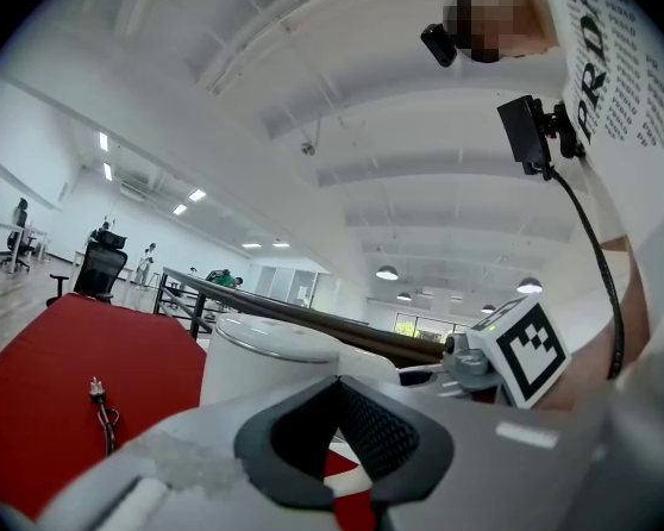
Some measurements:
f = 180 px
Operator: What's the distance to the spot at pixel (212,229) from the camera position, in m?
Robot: 4.84 m
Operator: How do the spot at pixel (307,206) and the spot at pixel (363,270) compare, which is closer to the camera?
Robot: the spot at pixel (307,206)
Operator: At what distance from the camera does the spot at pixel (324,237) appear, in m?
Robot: 4.12 m
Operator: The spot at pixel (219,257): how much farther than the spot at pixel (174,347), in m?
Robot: 4.80 m
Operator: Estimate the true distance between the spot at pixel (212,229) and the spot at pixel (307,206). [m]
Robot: 3.33 m
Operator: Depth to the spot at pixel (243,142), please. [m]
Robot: 2.26 m
